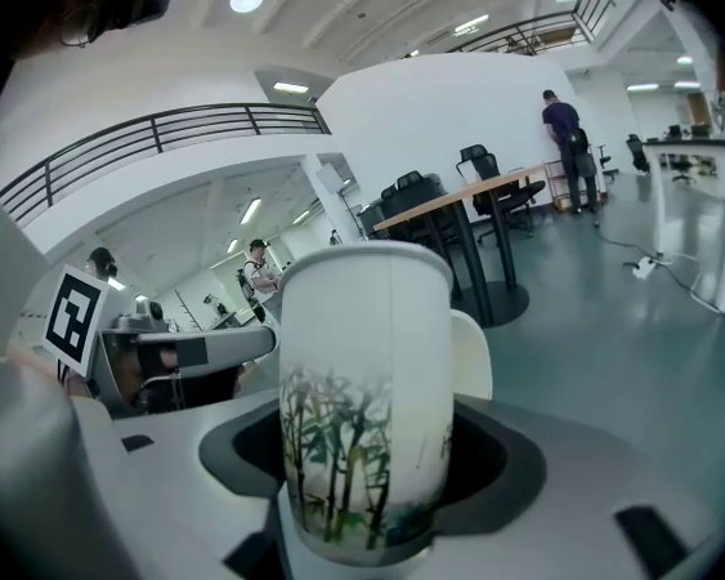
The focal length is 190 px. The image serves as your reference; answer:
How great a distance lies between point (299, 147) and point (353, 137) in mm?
946

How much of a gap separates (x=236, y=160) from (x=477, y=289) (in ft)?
9.531

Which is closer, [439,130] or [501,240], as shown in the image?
[501,240]

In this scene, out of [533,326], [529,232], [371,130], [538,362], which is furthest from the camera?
[371,130]

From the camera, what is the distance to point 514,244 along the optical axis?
1.610m

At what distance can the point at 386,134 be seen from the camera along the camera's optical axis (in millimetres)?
2516

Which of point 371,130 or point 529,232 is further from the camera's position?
point 371,130

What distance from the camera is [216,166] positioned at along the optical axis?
5.858ft

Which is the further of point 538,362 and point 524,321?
point 524,321

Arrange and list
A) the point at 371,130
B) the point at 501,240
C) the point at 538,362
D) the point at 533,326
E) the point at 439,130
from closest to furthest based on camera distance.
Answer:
the point at 538,362, the point at 533,326, the point at 501,240, the point at 439,130, the point at 371,130

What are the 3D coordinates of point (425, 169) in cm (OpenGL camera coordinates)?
(89.3, 173.4, -247.1)

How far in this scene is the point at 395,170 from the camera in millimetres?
2751

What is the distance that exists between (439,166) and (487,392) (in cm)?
292.0

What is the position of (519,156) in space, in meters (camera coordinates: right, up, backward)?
(1.893, 1.649, -1.705)

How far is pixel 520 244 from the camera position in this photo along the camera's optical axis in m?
1.539

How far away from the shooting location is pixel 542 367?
58.0 centimetres

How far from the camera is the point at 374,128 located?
2.560 metres

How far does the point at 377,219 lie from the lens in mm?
2729

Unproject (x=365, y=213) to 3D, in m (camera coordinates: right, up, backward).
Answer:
(0.036, 1.146, -2.801)

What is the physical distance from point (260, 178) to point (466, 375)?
3951mm

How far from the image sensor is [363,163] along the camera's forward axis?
3025 mm

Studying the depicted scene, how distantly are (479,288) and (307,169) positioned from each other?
3.112 metres

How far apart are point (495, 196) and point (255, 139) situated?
2943mm
